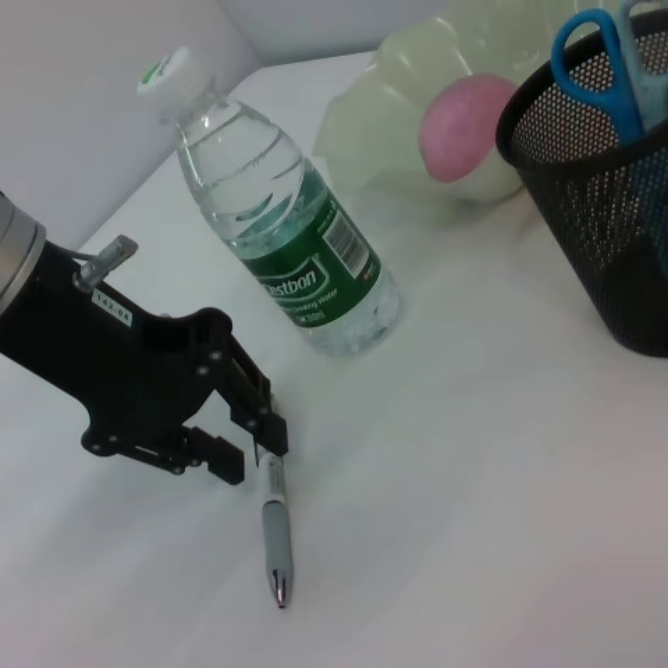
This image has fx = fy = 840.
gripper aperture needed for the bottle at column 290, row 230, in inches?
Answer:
Somewhere near 2.3 in.
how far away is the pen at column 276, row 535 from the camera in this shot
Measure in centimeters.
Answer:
Looks like 38.9 cm.
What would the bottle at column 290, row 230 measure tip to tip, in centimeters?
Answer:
18.1 cm, roughly.
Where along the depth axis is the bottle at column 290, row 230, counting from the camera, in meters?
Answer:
It's roughly 0.408 m from the lens.
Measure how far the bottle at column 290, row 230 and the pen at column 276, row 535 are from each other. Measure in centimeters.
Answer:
They're about 14.5 cm apart.
